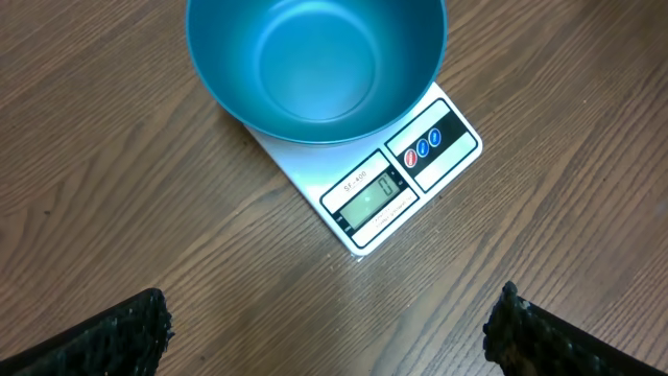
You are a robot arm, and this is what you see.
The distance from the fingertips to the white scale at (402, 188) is 20.4cm.
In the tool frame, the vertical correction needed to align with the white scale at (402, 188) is 5.4cm down.
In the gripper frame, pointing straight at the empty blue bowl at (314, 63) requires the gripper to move up.
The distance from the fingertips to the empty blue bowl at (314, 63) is 22.7cm.
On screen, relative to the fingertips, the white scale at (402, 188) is higher.
